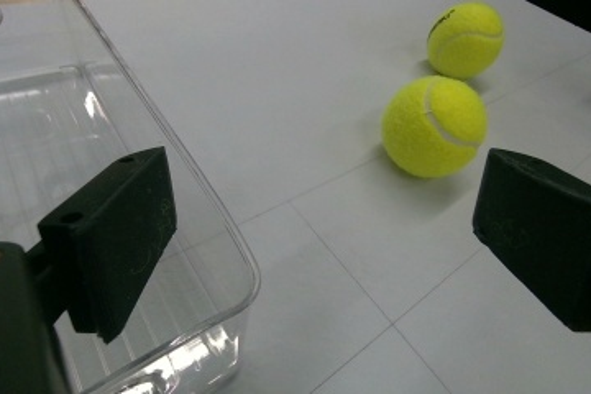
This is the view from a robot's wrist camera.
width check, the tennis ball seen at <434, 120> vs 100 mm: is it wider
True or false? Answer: false
